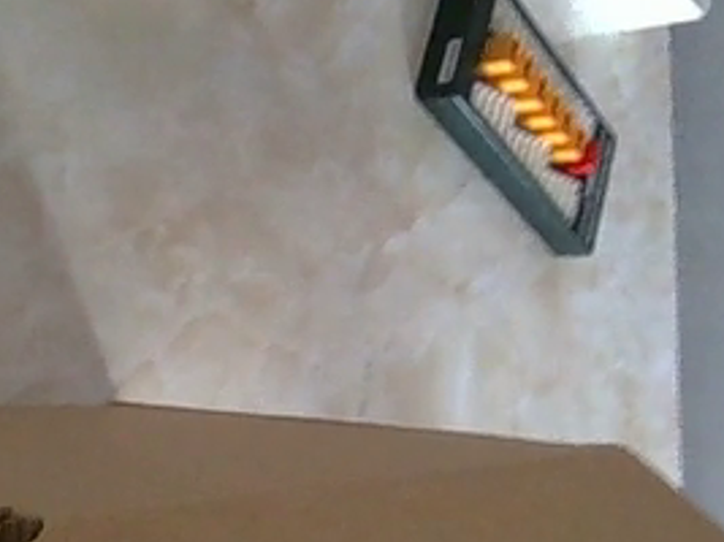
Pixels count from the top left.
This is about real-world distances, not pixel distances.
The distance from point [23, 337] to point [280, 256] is 112mm.
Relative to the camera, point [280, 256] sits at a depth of 370mm.
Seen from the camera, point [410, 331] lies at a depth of 437mm.
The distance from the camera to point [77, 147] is 297mm.
